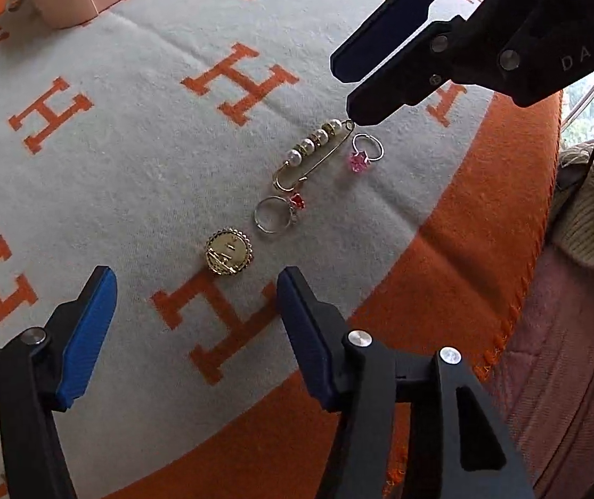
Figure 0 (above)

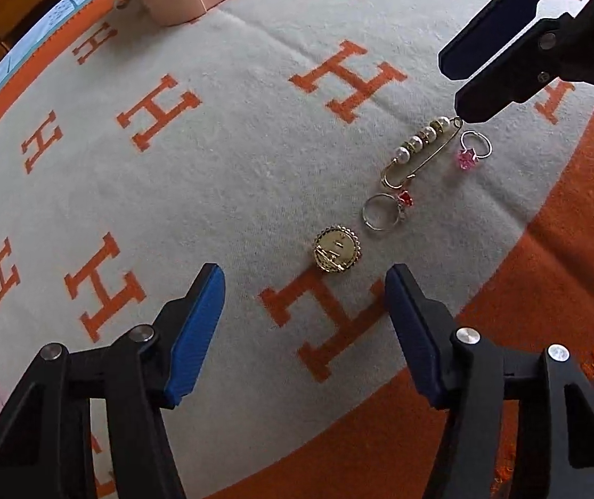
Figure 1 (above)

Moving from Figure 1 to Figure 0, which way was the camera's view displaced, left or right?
Right.
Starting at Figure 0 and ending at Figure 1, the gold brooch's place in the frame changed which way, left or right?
Right.
